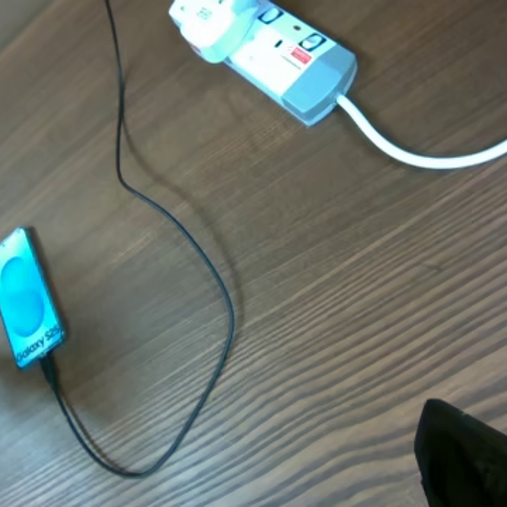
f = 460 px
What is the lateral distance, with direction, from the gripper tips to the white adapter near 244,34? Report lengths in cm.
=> 4.0 centimeters right
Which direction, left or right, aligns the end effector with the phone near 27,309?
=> Left
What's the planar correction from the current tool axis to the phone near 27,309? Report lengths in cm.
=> 18.0 centimeters left and 18.1 centimeters down
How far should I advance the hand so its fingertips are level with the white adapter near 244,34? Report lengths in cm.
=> 38.6 centimeters
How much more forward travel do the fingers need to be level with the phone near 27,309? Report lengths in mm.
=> 336 millimeters
